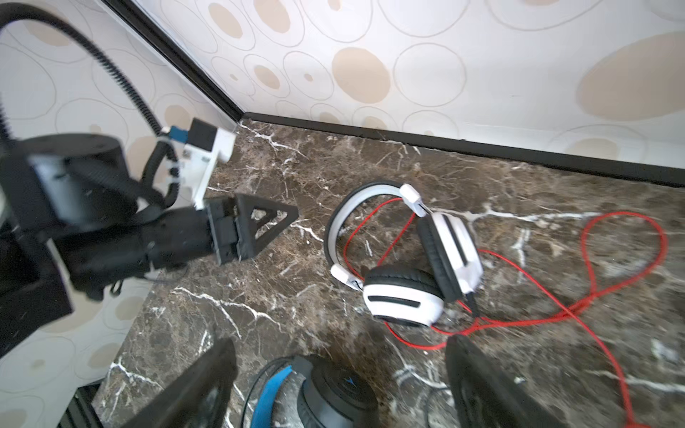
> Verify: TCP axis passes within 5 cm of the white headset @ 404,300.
no
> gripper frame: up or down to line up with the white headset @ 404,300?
down
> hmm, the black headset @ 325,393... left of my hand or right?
left
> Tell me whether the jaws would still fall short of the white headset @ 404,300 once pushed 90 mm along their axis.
yes
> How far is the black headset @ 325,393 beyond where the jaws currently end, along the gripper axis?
93 mm
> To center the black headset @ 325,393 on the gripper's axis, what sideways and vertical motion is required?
17 mm left; 204 mm down
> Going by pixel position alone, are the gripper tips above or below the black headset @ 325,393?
above
